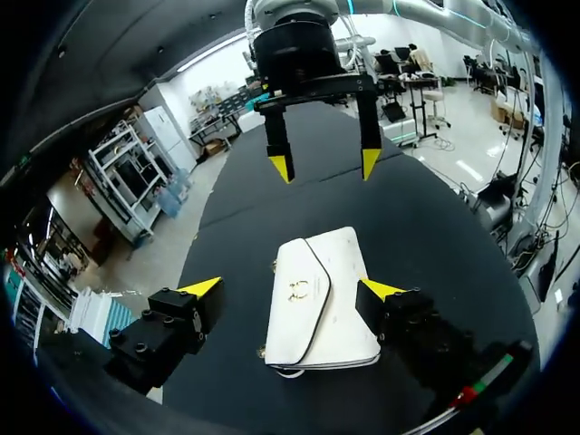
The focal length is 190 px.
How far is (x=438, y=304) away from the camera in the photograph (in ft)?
0.646

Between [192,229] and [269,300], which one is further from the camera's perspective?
[192,229]

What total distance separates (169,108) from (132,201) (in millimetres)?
2780

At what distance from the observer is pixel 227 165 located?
95.2 centimetres

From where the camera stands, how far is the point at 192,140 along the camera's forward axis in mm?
4474

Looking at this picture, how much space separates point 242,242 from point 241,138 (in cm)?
110.1

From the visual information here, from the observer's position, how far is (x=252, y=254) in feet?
1.377

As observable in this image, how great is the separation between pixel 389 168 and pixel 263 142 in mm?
740

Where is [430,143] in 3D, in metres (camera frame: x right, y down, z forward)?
(1.764, -0.911, 1.813)

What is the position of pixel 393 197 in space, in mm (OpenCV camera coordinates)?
(229, -42, 378)

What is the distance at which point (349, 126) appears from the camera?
0.748 m

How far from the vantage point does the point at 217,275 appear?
0.410 metres

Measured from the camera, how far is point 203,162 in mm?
4600

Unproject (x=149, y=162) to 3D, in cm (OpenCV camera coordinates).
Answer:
(-283.3, -108.3, 302.7)

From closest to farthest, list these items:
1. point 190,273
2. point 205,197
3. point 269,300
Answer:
point 269,300 < point 190,273 < point 205,197

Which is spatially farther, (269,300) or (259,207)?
(259,207)

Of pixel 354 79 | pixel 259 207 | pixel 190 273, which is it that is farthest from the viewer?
pixel 259 207

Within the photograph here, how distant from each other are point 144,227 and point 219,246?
9.933 ft

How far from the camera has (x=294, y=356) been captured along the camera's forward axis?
0.176m

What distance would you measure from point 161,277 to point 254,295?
2134 millimetres

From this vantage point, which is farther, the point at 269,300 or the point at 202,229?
the point at 202,229

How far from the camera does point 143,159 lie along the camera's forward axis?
296.5 centimetres

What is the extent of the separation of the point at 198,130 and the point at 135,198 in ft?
9.517
